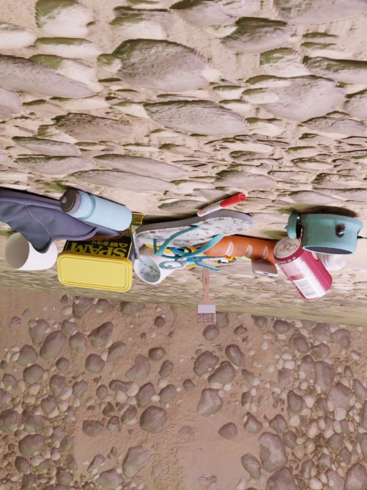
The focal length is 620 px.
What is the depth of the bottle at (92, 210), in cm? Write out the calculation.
Edges: (60, 198), (131, 222)
True size across the line of sight ≈ 11.3 cm
Size in the image = √((131 - 60)² + (222 - 198)²) = 75 px
Distance from the camera = focal length · true size / size in the image = 620 · 11.3 / 75 = 93.4 cm
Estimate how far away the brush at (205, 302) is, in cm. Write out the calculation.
Edges: (206, 268), (206, 323)
True size across the line of sight ≈ 13.5 cm
Size in the image = 323 - 268 = 55 px
Distance from the camera = focal length · true size / size in the image = 620 · 13.5 / 55 = 152.2 cm
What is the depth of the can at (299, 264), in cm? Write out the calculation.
Edges: (280, 240), (324, 295)
True size across the line of sight ≈ 12.2 cm
Size in the image = √((324 - 280)² + (295 - 240)²) = 70 px
Distance from the camera = focal length · true size / size in the image = 620 · 12.2 / 70 = 108.1 cm
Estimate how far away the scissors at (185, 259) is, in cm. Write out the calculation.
Edges: (159, 266), (218, 268)
True size across the line of sight ≈ 10.6 cm
Size in the image = √((218 - 159)² + (268 - 266)²) = 59 px
Distance from the camera = focal length · true size / size in the image = 620 · 10.6 / 59 = 111.4 cm
